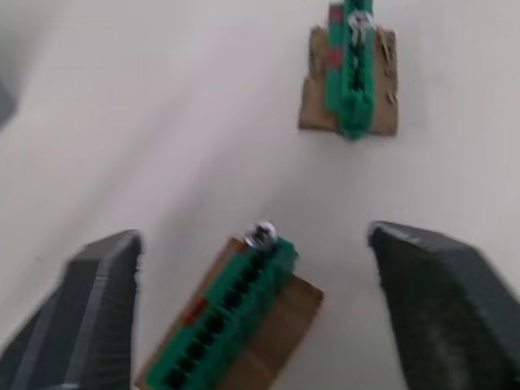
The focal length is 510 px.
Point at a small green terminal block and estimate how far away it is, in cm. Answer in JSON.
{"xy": [221, 321], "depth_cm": 11.1}
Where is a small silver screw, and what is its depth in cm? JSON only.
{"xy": [261, 237], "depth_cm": 11.3}
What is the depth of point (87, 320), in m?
0.071
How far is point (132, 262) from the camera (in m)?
0.113
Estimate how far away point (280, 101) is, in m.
0.153
